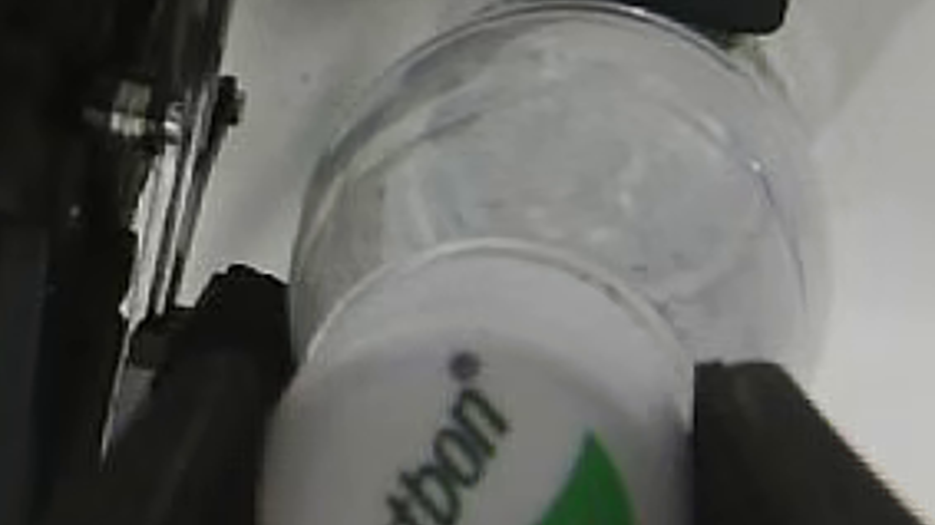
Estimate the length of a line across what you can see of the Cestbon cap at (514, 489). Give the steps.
Real span ≈ 2.9 cm
Edges: (262, 484), (688, 493)
Span in the image = √((688 − 262)² + (493 − 484)²) = 426 px
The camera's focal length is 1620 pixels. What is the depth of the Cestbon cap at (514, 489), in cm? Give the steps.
Distance = focal length × real span ÷ span in the image = 1620 × 2.9 ÷ 426 = 11.0 cm
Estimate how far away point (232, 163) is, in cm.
29.4
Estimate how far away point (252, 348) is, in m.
0.221
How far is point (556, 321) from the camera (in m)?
0.112
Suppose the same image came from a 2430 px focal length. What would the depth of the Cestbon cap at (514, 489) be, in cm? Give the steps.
Distance = focal length × real span ÷ span in the image = 2430 × 2.9 ÷ 426 = 16.5 cm
